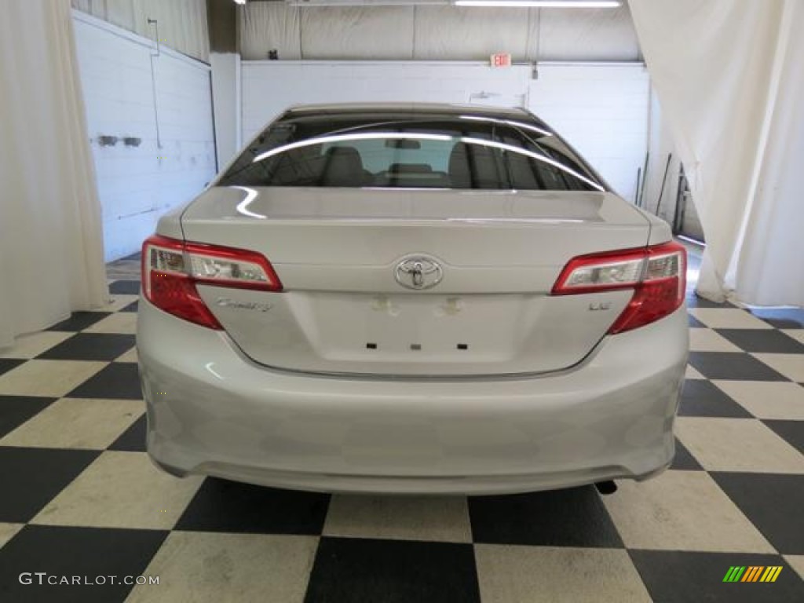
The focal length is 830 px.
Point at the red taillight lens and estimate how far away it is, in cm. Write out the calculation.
Location: (202, 268)
Edges: (141, 276), (275, 275)
Span in the image = √((275 - 141)² + (276 - 275)²) = 134 px
Physical span ≈ 43.8 cm
Depth = focal length · physical span / span in the image = 830 · 43.8 / 134 = 271.3 cm
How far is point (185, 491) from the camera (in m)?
3.53
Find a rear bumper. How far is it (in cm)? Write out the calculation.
Location: (411, 417)
Edges: (149, 413), (672, 422)
Span in the image = √((672 - 149)² + (422 - 413)²) = 523 px
Physical span ≈ 168.3 cm
Depth = focal length · physical span / span in the image = 830 · 168.3 / 523 = 267.1 cm
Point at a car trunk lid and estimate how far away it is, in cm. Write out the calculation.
Location: (384, 299)
Edges: (201, 286), (629, 293)
Span in the image = √((629 - 201)² + (293 - 286)²) = 428 px
Physical span ≈ 137.0 cm
Depth = focal length · physical span / span in the image = 830 · 137.0 / 428 = 265.7 cm
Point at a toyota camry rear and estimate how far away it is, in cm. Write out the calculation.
Location: (411, 309)
Edges: (141, 305), (684, 317)
Span in the image = √((684 - 141)² + (317 - 305)²) = 543 px
Physical span ≈ 175.1 cm
Depth = focal length · physical span / span in the image = 830 · 175.1 / 543 = 267.6 cm
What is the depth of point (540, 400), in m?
2.62
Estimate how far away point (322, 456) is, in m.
2.66
